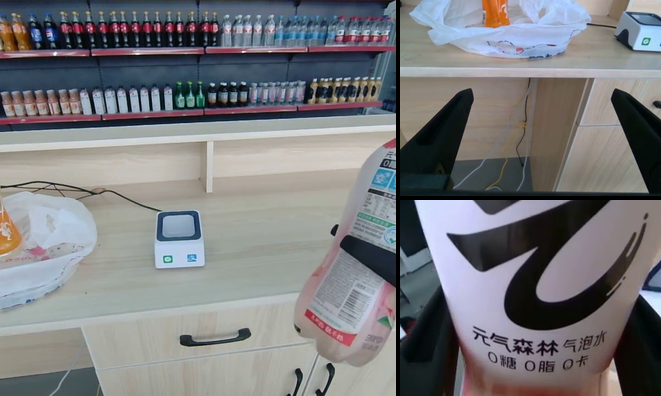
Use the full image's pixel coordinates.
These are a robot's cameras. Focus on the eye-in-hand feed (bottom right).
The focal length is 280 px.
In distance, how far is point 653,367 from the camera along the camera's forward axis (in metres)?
0.078

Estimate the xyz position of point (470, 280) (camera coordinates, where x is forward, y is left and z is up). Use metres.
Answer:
(0.070, 0.015, 0.005)

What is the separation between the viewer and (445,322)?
3.55 inches

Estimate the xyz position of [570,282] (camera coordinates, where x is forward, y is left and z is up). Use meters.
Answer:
(0.068, -0.009, 0.004)

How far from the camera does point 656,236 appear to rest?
0.232 feet

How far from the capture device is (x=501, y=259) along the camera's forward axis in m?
0.064

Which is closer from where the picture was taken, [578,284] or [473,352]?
[578,284]

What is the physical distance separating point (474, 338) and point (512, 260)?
32 millimetres

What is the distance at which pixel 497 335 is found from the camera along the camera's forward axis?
79 mm

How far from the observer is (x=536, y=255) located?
0.063 meters

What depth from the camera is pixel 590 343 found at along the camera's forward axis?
0.082 meters

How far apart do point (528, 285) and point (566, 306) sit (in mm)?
11

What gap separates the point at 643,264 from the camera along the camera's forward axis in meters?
0.074

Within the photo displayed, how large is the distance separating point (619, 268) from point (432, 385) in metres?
0.055

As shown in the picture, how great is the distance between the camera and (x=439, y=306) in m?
0.096

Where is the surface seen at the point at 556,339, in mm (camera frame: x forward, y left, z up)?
(78, -7, -11)

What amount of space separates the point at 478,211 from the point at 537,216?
0.013m

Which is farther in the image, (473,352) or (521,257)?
(473,352)

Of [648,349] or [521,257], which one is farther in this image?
[648,349]

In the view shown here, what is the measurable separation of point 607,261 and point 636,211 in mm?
12
